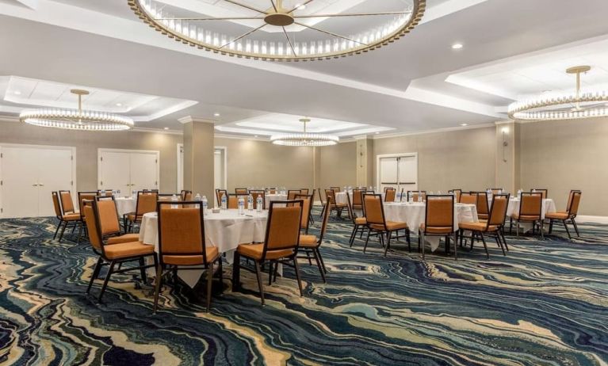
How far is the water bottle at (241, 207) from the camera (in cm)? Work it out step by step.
Endpoints: (241, 197), (241, 215)
Physical span ≈ 20.5 cm
Span in the image = 215 - 197 = 18 px
Focal length ≈ 390 px
Depth = focal length · physical span / span in the image = 390 · 20.5 / 18 = 444.2 cm
